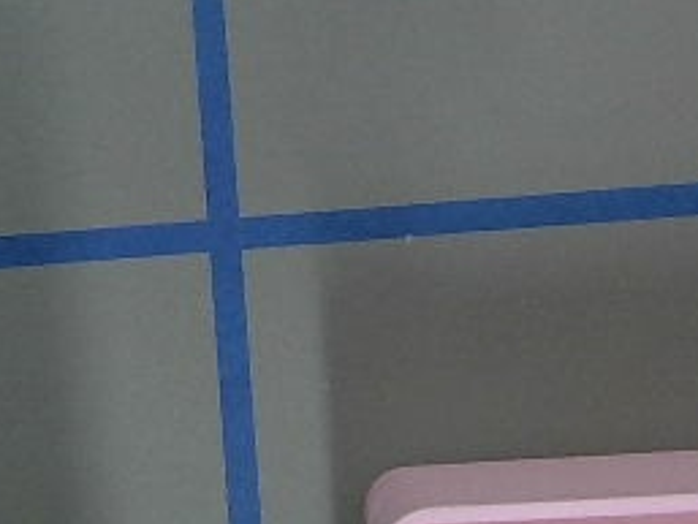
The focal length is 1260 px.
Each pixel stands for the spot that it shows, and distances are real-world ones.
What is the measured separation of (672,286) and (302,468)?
0.414 feet

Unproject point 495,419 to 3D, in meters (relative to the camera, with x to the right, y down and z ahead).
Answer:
(0.044, 0.048, 0.399)

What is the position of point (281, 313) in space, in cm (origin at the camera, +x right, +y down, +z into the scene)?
(-2.1, 1.6, 39.3)

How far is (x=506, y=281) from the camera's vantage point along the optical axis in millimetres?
399

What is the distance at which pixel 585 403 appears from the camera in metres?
0.401

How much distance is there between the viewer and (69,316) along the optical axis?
1.268 feet

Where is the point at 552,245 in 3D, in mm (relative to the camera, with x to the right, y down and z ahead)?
(62, -5, 400)

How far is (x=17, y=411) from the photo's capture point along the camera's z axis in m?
0.385

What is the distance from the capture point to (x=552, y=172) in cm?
40.0

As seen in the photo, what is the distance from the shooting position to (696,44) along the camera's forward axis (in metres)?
0.403

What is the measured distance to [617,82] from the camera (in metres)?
0.401

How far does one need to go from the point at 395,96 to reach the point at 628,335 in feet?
0.335

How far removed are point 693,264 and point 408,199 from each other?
3.50 inches

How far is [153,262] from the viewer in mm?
389

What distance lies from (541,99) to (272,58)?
8.4 centimetres

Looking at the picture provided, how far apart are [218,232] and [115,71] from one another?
60 millimetres

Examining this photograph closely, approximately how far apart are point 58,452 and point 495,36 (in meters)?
0.188

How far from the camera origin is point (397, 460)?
0.396 metres
